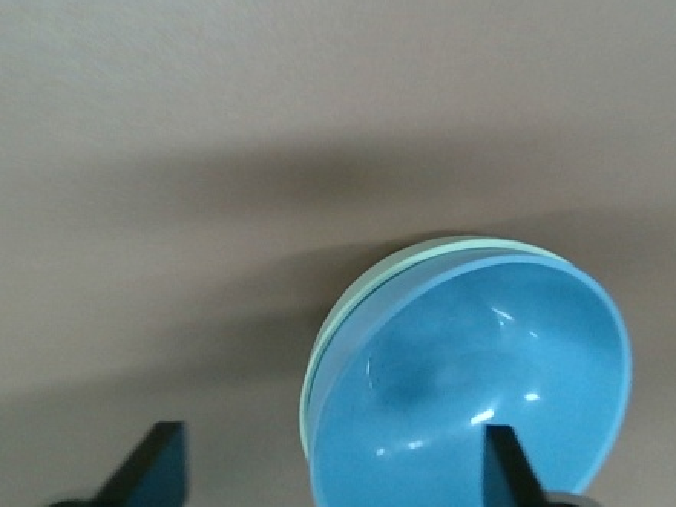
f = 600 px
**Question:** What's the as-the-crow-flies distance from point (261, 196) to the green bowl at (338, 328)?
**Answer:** 2.7in.

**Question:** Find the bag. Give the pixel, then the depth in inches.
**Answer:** This photo doesn't show any bag.

